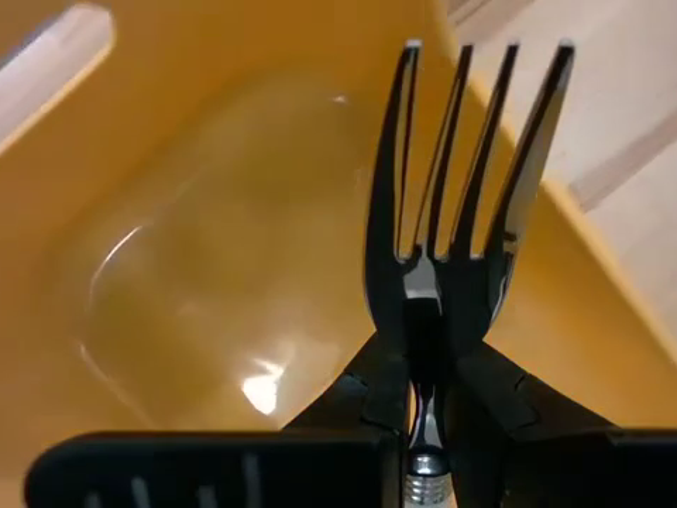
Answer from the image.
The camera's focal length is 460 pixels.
Calculate the distance from the surface at <174, 117> to the surface at <595, 155>.
1. 12.3 cm
2. 21.0 cm
3. 35.8 cm
4. 7.2 cm
-> 1.
How long would a straight line from the surface at <251, 167> to the surface at <227, 179> be? Report lengths in centimeters.
-> 0.8 cm
Straight-line distance, the surface at <645, 45> to the surface at <253, 110>?
1. 8.5 cm
2. 12.0 cm
-> 2.
Estimate the distance from the camera to the surface at <251, 167>.
1. 57.1 cm
2. 27.8 cm
3. 13.5 cm
-> 3.
23 cm — is the surface at <68, 222> closer than that to the camera?
1. Yes
2. No
-> 1.
